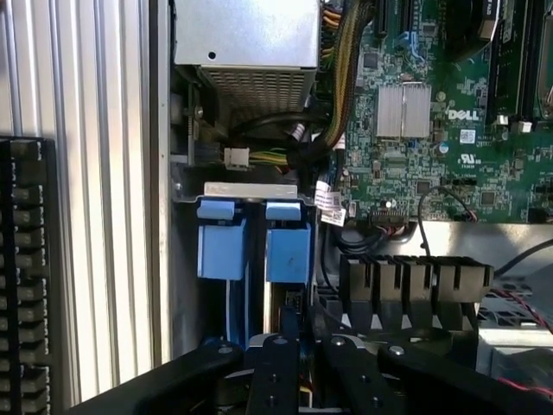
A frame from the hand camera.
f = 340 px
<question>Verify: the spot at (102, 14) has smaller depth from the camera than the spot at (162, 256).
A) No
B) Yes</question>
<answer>A)</answer>
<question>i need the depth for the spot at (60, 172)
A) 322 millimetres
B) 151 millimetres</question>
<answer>A)</answer>
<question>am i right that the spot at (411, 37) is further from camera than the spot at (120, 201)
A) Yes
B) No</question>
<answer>B)</answer>
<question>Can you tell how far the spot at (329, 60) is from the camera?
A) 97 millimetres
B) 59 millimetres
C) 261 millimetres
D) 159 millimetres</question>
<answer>C)</answer>
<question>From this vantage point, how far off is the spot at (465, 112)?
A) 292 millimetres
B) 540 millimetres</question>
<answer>A)</answer>
